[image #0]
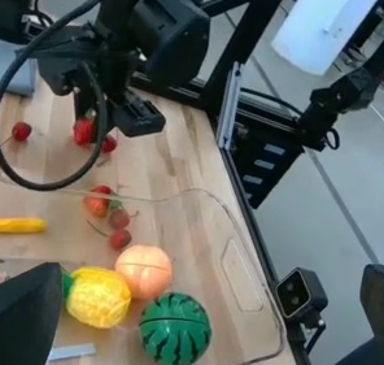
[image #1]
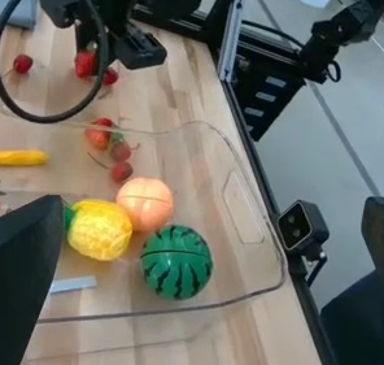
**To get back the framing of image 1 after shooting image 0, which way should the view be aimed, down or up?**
Down

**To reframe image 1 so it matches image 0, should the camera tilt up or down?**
Up

